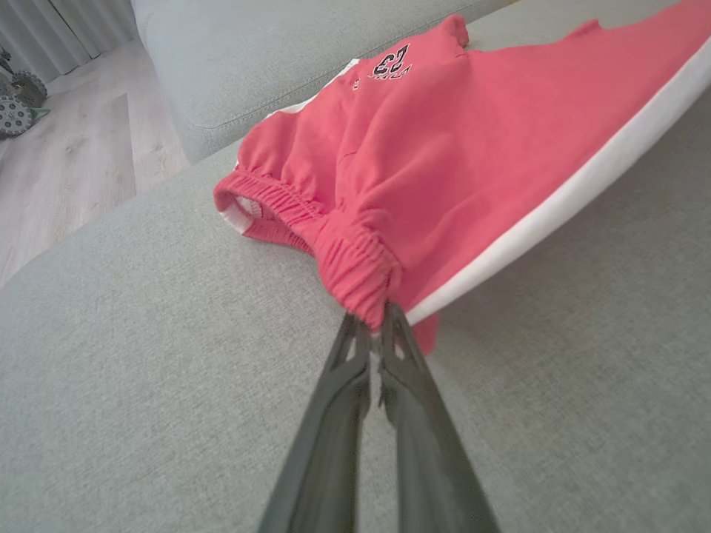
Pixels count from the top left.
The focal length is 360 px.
1. depth of the surface at (x=490, y=27)
I need it in cm. Answer in a sentence.
I'd estimate 35.0 centimetres.
2. What's the distance to the surface at (x=217, y=501) from the camera position in cm? Tell me briefly.
About 14.6 centimetres from the camera.
3. what depth is the surface at (x=586, y=351) at
I need it in cm. Answer in a sentence.
The surface at (x=586, y=351) sits about 14.1 centimetres away.
4. What depth does the camera see the surface at (x=155, y=457) at in cm? Tell me briefly.
Roughly 16.5 centimetres.
